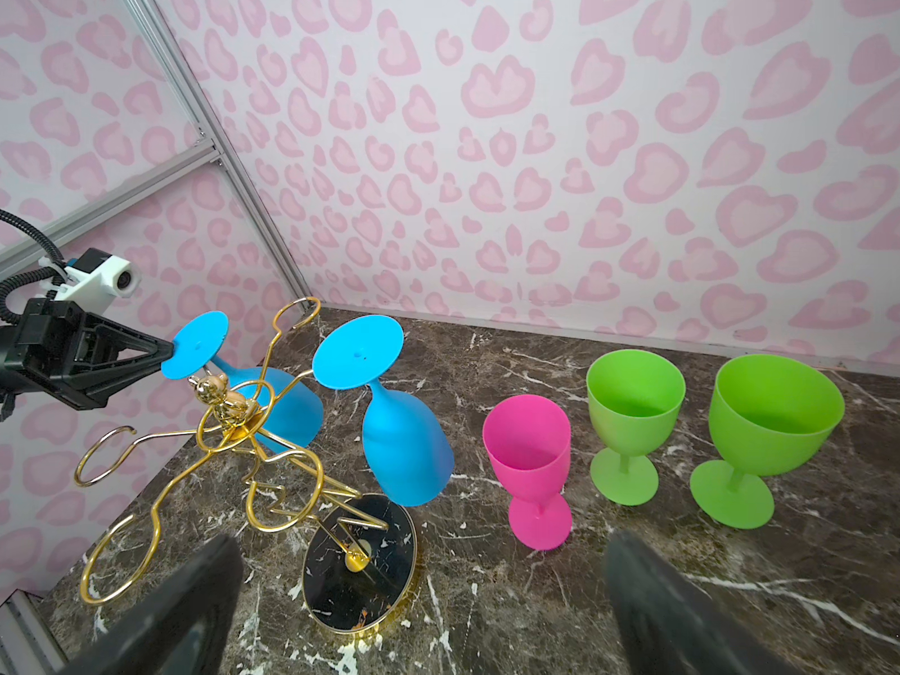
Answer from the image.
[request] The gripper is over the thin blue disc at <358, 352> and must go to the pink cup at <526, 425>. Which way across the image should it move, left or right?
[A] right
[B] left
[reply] A
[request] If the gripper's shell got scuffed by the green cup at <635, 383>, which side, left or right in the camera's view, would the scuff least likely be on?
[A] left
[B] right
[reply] A
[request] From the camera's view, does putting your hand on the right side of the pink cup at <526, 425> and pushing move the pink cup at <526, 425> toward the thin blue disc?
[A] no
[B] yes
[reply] B
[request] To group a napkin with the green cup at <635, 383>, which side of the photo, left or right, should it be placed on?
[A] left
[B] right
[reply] B
